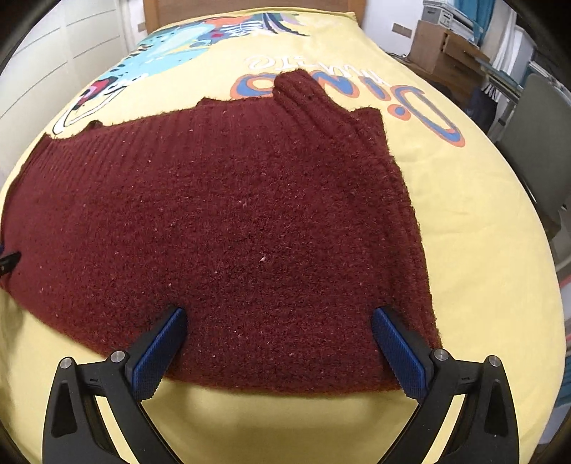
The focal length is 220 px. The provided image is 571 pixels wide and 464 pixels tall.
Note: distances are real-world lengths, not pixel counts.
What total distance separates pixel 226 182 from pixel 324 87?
0.218 meters

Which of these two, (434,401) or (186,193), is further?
(186,193)

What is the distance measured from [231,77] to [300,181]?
0.870 feet

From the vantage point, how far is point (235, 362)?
89 mm

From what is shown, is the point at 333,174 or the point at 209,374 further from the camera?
the point at 333,174

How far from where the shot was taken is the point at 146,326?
0.305 ft

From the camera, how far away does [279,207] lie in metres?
0.117

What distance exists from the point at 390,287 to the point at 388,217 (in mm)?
38

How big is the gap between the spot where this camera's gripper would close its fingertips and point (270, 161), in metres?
0.089

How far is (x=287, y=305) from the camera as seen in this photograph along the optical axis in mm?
100

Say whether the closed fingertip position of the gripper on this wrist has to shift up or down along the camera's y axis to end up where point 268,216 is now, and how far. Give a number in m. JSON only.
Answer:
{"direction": "up", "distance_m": 0.051}

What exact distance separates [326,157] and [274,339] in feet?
0.356

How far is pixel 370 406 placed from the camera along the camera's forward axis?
84 millimetres

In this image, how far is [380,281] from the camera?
104 mm

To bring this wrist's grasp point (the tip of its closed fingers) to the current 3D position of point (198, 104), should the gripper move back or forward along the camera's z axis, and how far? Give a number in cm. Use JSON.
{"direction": "forward", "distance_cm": 5.4}

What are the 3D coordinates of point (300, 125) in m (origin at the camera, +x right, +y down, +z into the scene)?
(0.013, -0.086, 0.144)

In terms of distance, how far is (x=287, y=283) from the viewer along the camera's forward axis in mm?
103

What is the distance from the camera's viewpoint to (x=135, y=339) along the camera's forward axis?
3.53 inches

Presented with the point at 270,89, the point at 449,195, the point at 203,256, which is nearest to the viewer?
the point at 203,256

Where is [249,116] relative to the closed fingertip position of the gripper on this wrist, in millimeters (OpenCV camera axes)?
(-27, -137, 24)

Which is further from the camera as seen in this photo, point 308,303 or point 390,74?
point 390,74

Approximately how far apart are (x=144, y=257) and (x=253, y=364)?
82 millimetres

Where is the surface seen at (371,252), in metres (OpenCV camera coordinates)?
(0.047, 0.004, 0.109)

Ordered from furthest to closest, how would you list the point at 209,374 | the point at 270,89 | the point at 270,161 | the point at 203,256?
the point at 270,89, the point at 270,161, the point at 203,256, the point at 209,374

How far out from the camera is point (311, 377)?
87mm

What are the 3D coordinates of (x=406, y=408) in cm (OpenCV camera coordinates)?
(6.9, 9.0, 8.2)
